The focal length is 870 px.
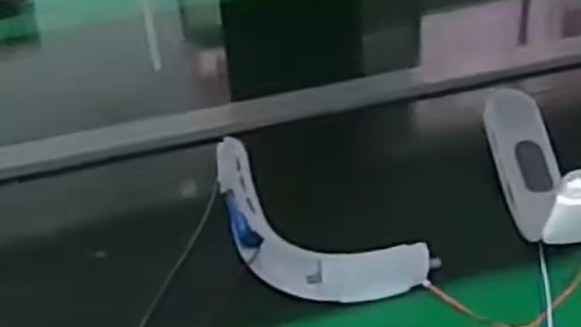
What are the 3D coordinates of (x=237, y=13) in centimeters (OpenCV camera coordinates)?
(-8.0, -22.6, 130.6)

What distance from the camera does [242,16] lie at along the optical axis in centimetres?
130.9

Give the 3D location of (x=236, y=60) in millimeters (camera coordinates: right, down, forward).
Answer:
(-83, -158, 1333)

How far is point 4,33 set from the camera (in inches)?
46.90

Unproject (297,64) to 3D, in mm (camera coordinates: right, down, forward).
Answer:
(11, -153, 1343)

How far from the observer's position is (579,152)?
4.006ft

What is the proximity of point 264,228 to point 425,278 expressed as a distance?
0.430ft

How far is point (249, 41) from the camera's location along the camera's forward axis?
1326 millimetres

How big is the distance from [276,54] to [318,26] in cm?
7.8

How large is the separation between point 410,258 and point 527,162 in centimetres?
17.1

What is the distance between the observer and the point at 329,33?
1.338m

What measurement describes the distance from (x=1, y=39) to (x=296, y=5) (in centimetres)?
42.6

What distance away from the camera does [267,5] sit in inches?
51.42

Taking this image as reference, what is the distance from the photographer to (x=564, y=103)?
3.996 feet

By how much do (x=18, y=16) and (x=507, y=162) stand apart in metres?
0.732

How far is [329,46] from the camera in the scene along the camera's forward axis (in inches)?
52.98

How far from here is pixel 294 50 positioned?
133.7 centimetres
